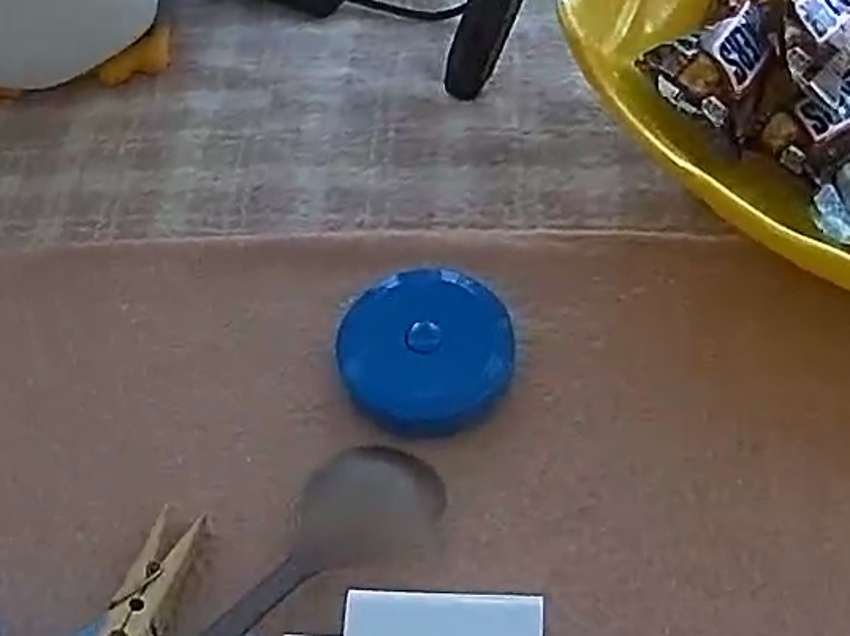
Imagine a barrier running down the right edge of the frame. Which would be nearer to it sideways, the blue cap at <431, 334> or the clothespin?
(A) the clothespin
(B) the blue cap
(B)
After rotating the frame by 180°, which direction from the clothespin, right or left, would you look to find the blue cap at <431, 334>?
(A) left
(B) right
(A)
